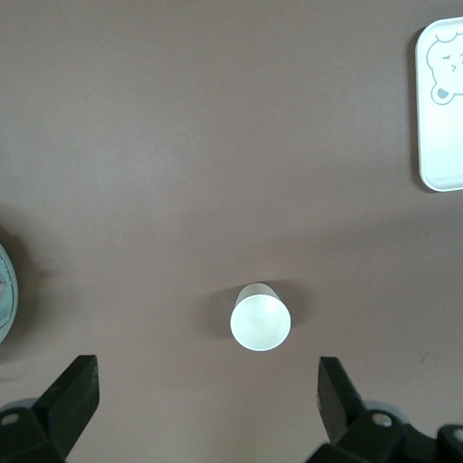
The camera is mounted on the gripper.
1. Do you know how wide the cup is?
8.0cm
2. What is the distance between the camera and the cup?
47.0cm
